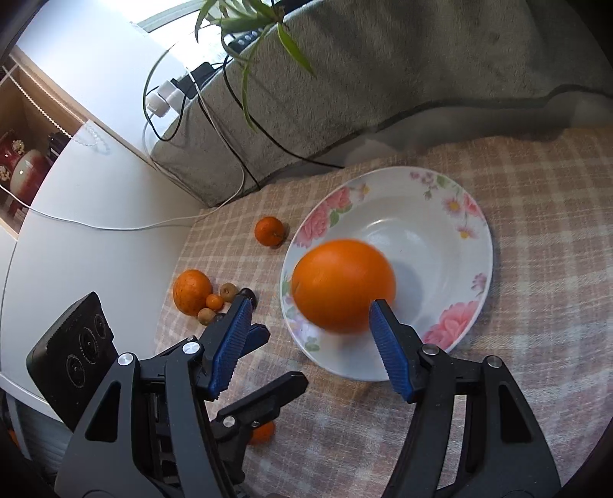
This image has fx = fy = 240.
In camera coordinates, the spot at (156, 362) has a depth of 2.6 inches.
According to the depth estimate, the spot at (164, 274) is 18.2 inches from the camera.
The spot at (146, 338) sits 15.7 inches from the camera.
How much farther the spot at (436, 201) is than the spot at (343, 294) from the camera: 1.8 inches.
